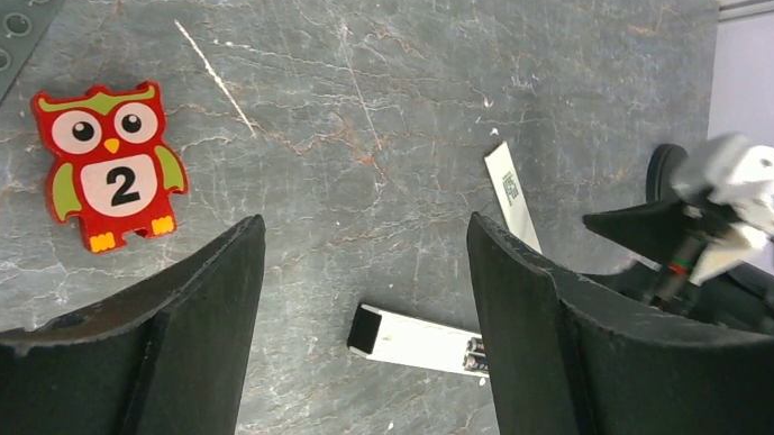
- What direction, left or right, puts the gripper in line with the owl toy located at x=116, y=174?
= left
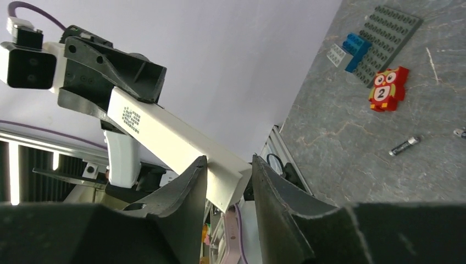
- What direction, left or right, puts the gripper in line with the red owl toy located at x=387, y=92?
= right
